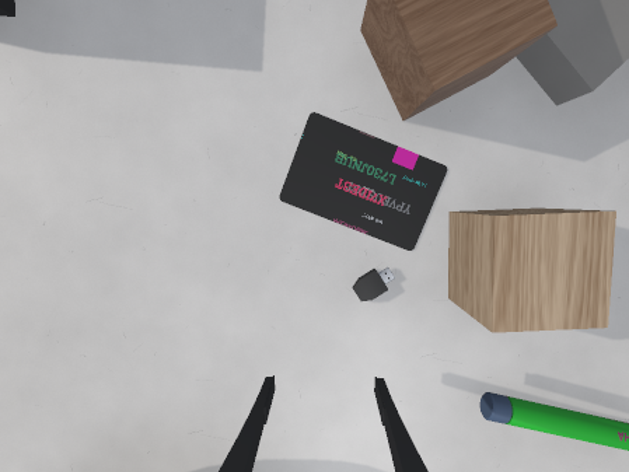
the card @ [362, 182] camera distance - 19.4 centimetres.
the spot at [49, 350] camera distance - 21.0 centimetres.
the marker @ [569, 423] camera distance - 19.2 centimetres.
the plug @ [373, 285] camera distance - 19.5 centimetres.
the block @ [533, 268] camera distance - 14.4 centimetres.
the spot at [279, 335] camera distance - 20.6 centimetres.
